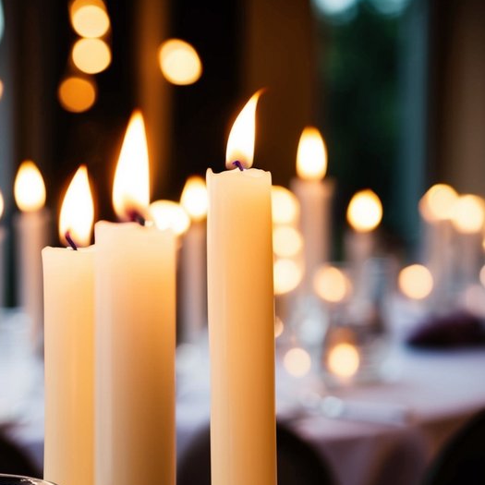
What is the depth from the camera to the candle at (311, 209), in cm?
416.1
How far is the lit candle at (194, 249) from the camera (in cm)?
402.4
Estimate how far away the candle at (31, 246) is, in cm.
373.7
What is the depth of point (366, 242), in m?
4.137
